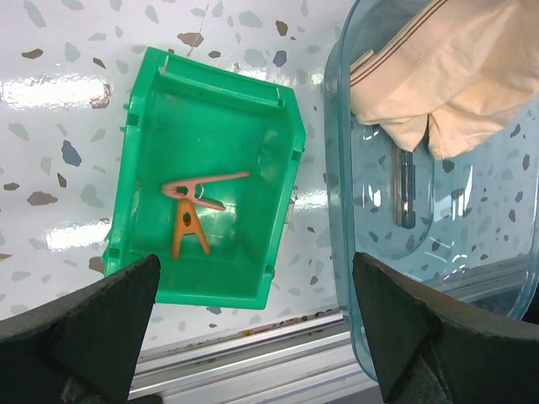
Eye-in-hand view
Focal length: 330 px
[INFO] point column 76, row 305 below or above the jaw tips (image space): Below.
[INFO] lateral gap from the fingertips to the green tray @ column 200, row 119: 5.6 cm to the left.
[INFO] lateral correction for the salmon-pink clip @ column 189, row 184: Left.
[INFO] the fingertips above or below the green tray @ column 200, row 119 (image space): Below.
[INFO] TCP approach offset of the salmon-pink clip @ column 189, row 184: 12.3 cm.
